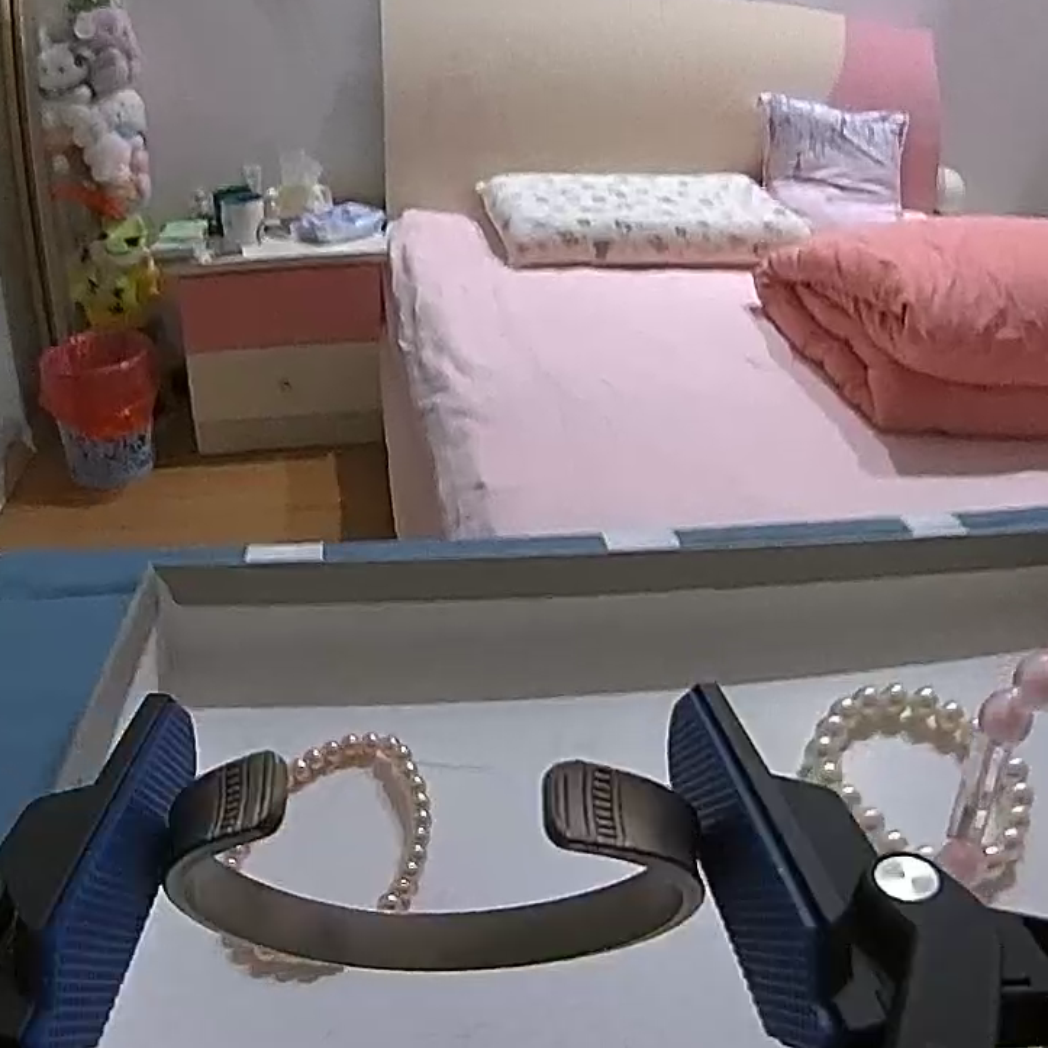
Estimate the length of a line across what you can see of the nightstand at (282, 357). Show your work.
Physical size ~ 45.9 cm
Edge pixels: (273, 240), (289, 447)
Apparent size = sqrt((289 - 273)**2 + (447 - 240)**2) = 208 px
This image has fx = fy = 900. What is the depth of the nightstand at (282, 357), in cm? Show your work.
Depth = focal length * physical size / apparent size = 900 * 45.9 / 208 = 198.6 cm
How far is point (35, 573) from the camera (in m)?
0.308
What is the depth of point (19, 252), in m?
1.923
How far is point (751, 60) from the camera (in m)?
1.918
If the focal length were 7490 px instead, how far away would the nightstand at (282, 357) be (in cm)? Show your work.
Depth = focal length * physical size / apparent size = 7490 * 45.9 / 208 = 1652.8 cm
